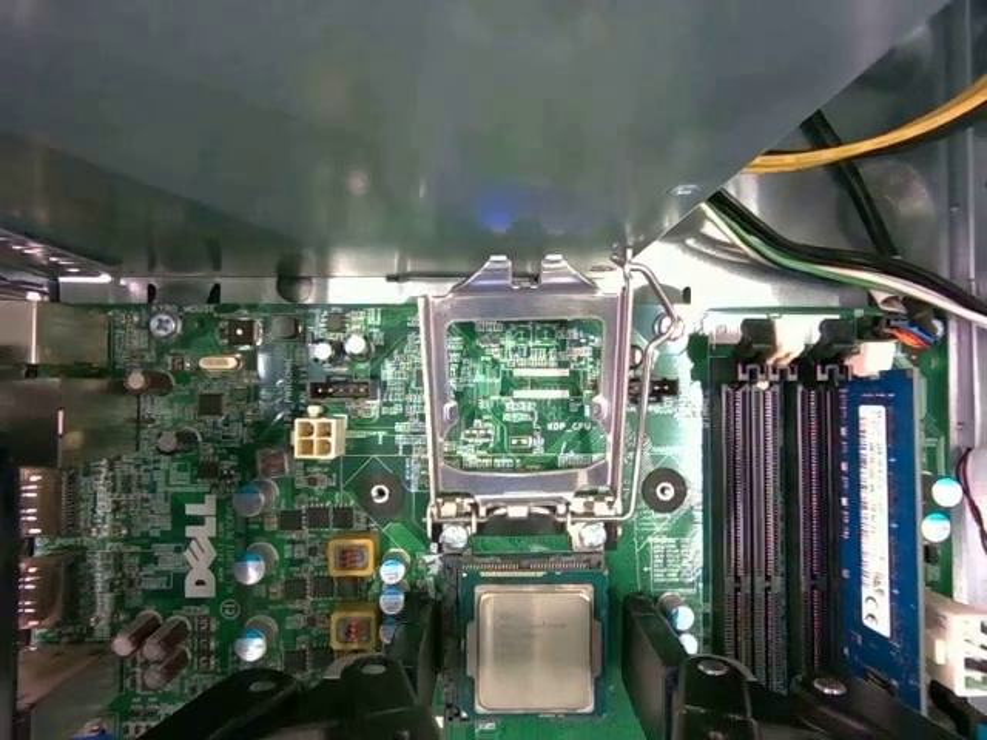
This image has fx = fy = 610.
How far are the green motherboard at <216, 463> and the blue-labelled memory stick at <879, 509> from each other, in cm? 16.4cm
Find the distance between the cpu at <532, 648> and the camera. I need it in cm. 15.2cm
Length of the blue-labelled memory stick at <879, 509> (longest side), in cm? 7.1cm
